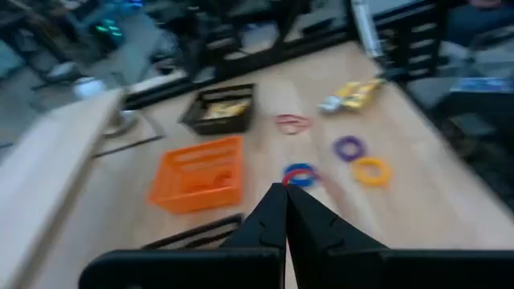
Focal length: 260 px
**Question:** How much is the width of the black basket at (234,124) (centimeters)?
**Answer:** 15.9 cm

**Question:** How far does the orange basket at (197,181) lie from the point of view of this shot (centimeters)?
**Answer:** 48.5 cm

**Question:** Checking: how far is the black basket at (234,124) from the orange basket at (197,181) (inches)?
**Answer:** 5.5 in

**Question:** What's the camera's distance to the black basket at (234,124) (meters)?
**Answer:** 0.536 m

